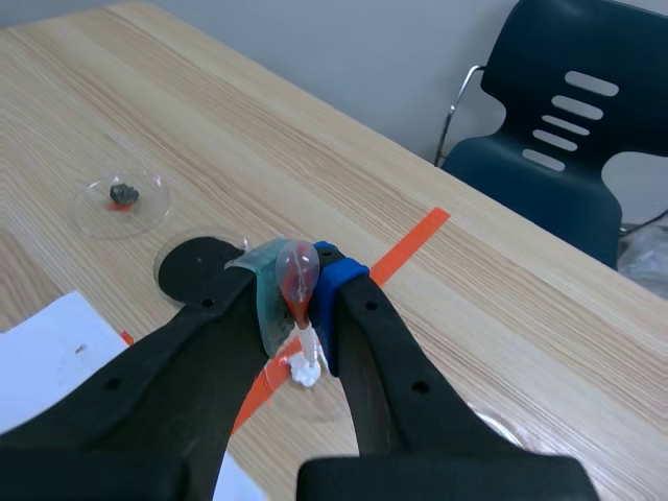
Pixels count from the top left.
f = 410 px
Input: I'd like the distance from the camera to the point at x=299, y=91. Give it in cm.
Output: about 58.3 cm
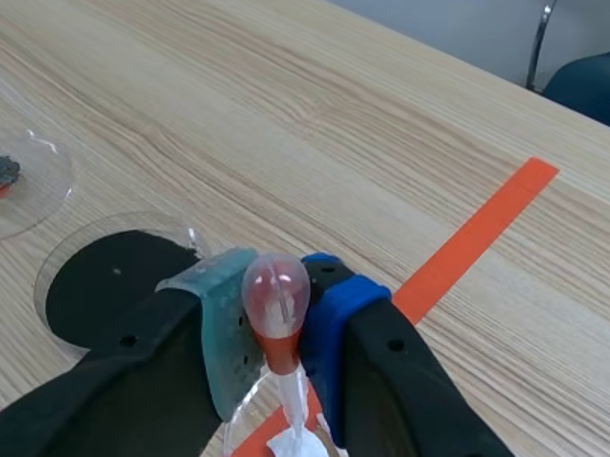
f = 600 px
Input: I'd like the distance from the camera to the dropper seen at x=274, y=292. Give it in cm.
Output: about 10.3 cm
